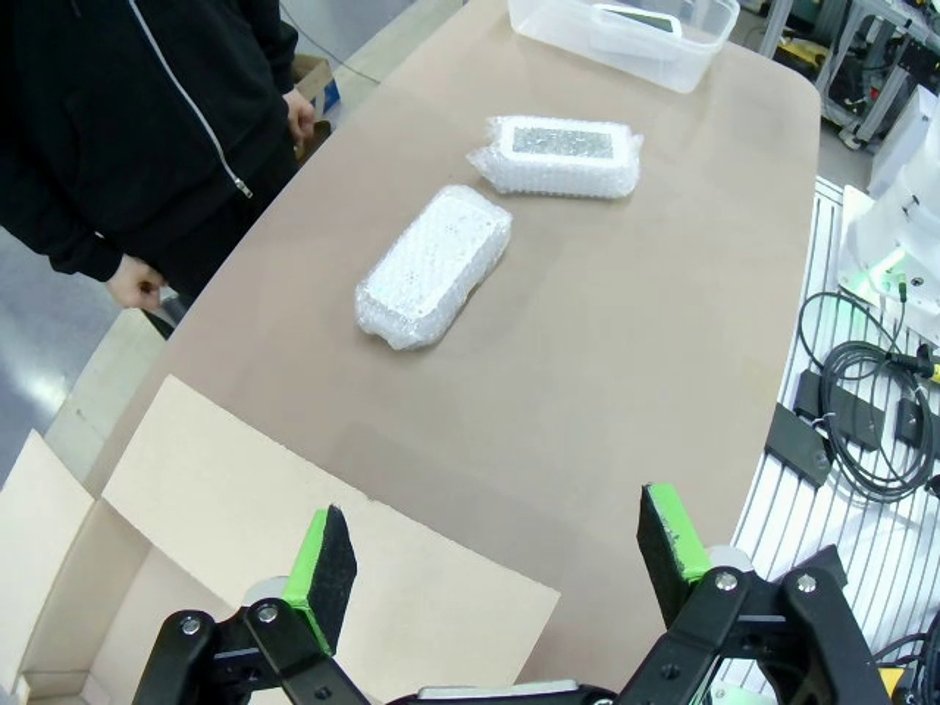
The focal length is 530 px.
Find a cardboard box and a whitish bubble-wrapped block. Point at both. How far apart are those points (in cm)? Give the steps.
Cardboard box: pixel (207, 505), depth ≈ 34.5 cm
Whitish bubble-wrapped block: pixel (409, 300), depth ≈ 46.8 cm
Offset across the image ≈ 21.0 cm
Depth offset = 46.8 − 34.5 = 12.3 cm
Distance = √(offset across the image² + depth offset²) = √(21.0² + 12.3²) = 24.3 cm
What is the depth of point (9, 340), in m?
1.55
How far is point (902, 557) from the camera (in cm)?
51.5
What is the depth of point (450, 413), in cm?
47.9
